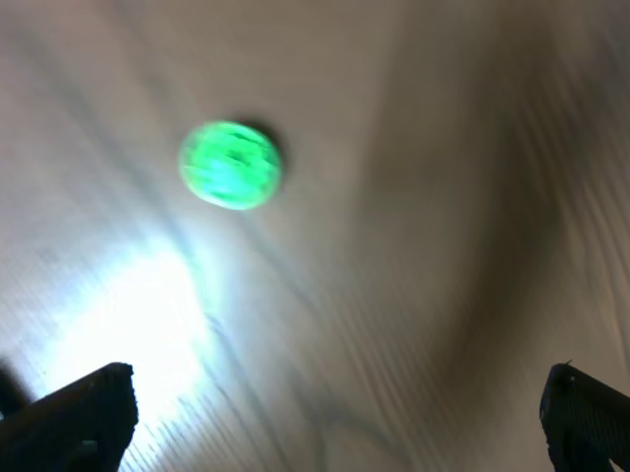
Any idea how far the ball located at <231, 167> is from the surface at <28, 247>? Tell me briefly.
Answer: roughly 151 mm
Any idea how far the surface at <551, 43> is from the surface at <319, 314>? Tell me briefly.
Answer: roughly 249 mm
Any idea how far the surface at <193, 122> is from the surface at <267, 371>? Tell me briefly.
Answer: roughly 179 mm
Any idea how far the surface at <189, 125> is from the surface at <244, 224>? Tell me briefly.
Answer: roughly 75 mm
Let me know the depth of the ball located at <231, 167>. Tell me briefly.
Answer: Depth: 262 mm.
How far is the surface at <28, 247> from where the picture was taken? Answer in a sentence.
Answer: Its depth is about 290 mm.
